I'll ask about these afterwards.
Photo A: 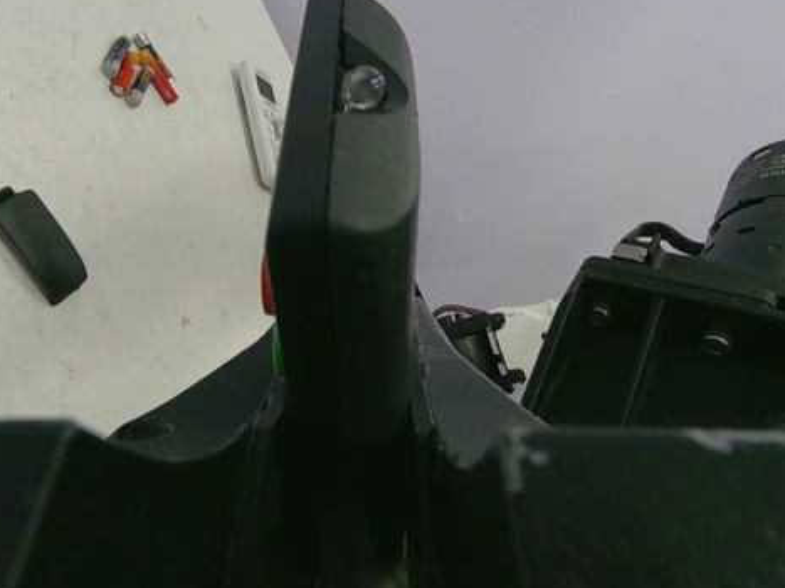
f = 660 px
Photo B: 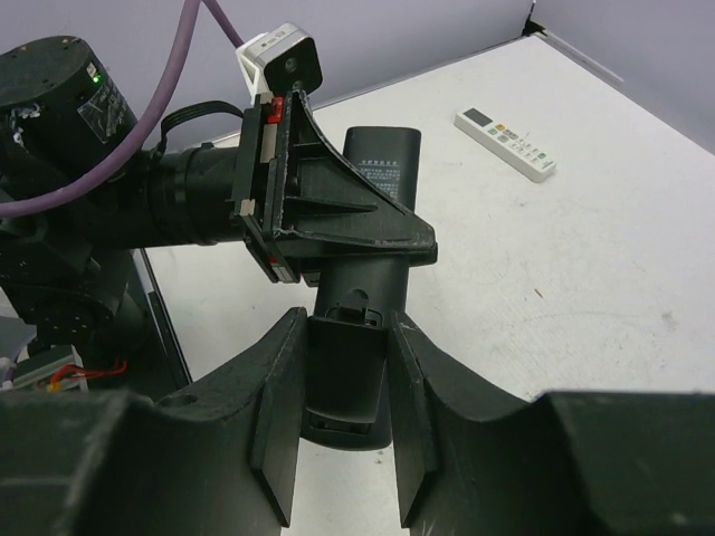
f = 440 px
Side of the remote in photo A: left.
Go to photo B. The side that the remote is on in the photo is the right.
